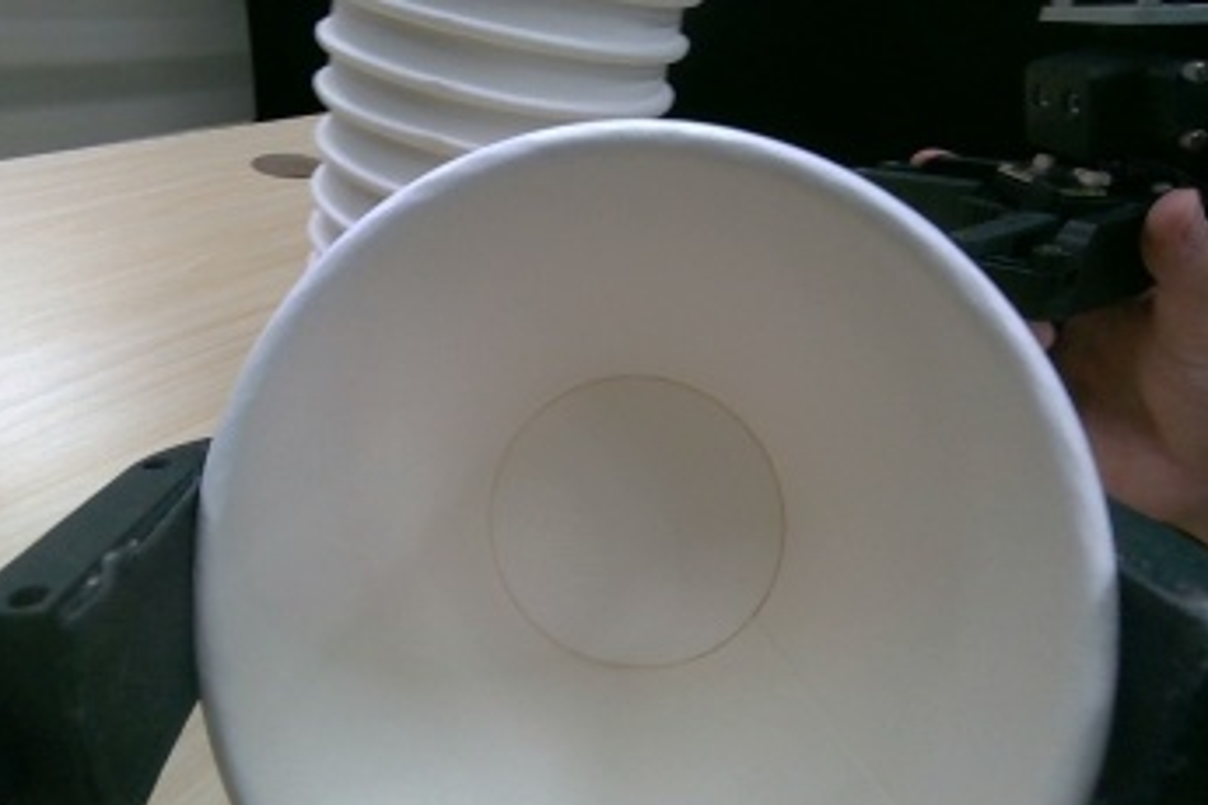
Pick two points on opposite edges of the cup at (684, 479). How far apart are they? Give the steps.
Real span ≈ 8.2 cm
Opposite edges: (204, 479), (1094, 479)
Span in the image = 1094 - 204 = 890 px
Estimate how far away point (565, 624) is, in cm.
10.1
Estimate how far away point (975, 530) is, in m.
0.07
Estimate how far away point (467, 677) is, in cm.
9.4
